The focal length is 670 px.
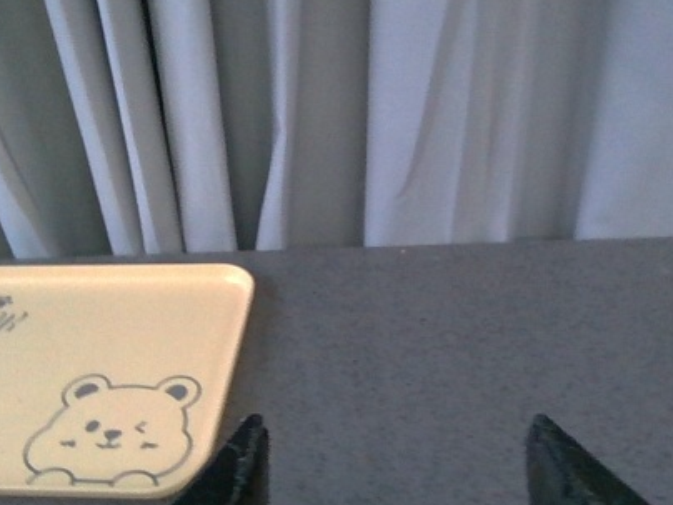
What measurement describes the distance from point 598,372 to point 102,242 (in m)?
0.435

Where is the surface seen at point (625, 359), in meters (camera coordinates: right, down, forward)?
(0.201, 0.074, 0.454)

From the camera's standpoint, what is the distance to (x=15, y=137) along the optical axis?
0.549 meters

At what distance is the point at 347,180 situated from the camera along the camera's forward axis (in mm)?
568

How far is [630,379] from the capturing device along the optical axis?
437 mm

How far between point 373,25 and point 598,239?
269 mm

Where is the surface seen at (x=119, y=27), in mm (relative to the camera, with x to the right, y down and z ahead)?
(-154, -159, 478)

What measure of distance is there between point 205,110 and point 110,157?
0.091 meters

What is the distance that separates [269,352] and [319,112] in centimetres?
19.2

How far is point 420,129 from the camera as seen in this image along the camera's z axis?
503mm

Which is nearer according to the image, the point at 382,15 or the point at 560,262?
the point at 382,15

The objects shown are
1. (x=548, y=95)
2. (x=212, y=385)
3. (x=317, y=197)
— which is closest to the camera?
(x=212, y=385)

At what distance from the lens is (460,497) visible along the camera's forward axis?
364 mm

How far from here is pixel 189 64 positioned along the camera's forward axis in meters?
0.491

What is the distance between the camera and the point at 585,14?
0.491m

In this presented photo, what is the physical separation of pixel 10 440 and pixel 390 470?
24.2cm

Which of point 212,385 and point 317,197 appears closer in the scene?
point 212,385

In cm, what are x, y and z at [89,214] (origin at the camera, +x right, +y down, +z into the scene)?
(-22.1, -3.4, 59.6)

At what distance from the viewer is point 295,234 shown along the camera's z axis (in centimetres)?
58.8

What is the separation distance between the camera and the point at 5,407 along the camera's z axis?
17.41 inches

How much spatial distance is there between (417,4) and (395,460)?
0.297m

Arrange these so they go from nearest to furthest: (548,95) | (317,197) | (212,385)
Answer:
1. (212,385)
2. (548,95)
3. (317,197)
